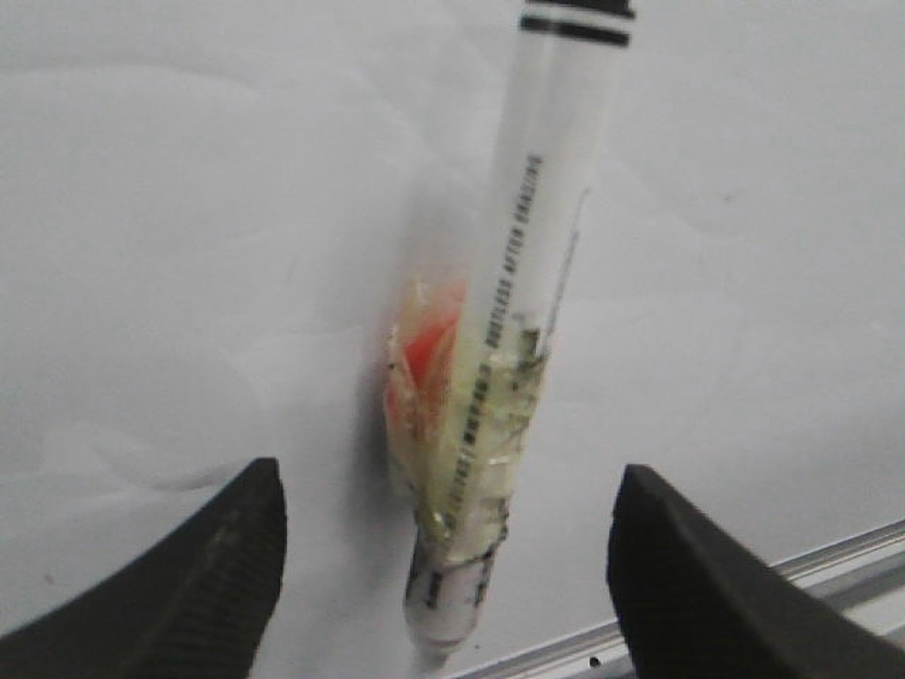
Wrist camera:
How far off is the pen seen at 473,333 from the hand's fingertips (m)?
0.031 meters.

